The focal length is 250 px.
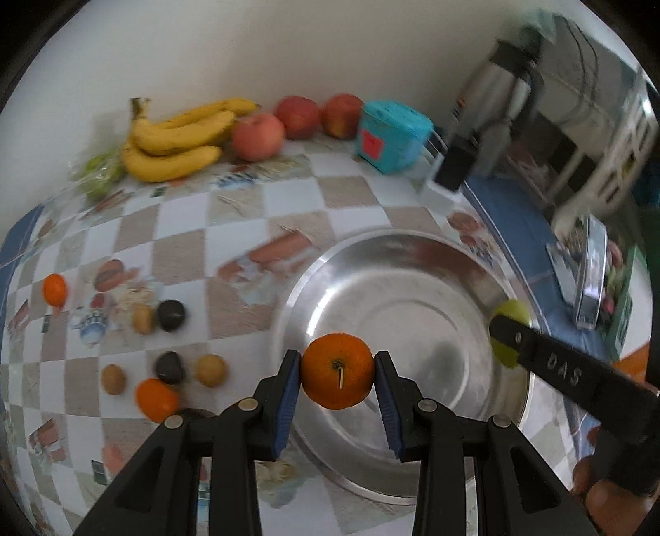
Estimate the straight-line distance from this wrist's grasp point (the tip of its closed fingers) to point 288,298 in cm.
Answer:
7.1

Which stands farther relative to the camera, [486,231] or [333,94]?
[333,94]

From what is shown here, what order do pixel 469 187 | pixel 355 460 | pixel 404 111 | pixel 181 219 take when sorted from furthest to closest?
1. pixel 469 187
2. pixel 404 111
3. pixel 181 219
4. pixel 355 460

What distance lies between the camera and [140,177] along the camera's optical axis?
0.256 metres

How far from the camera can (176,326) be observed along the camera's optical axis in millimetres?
184

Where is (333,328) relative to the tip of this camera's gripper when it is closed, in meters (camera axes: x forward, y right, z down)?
(0.081, 0.000, -0.003)

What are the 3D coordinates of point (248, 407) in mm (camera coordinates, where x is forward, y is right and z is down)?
(73, -28, 38)

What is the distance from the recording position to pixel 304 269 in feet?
0.653

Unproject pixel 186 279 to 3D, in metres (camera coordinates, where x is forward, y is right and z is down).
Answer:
(0.216, -0.144, -0.011)

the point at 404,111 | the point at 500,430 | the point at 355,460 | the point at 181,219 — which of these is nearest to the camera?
the point at 500,430

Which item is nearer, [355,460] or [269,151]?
[355,460]

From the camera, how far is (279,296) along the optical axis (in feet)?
0.725

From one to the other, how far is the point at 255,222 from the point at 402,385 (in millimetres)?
226

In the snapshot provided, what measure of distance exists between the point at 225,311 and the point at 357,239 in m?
0.133

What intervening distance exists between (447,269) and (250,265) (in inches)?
7.74

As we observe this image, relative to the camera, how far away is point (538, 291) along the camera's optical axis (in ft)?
0.877

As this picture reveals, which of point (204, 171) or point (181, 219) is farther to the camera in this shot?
point (204, 171)

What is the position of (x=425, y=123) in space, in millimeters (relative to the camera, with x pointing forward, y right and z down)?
(268, 121, -222)

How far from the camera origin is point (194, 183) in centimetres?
27.6

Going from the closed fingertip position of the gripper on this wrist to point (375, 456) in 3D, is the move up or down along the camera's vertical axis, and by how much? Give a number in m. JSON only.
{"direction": "down", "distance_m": 0.093}

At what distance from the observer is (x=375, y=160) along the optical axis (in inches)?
12.44

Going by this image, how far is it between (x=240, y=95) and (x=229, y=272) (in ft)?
1.102

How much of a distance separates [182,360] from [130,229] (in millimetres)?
191

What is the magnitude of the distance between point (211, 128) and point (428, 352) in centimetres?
37.1

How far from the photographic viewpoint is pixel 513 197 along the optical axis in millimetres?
368

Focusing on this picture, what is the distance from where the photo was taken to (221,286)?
21.7 cm

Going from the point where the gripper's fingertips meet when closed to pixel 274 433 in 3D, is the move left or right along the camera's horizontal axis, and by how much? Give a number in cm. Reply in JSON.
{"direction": "left", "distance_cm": 1.8}
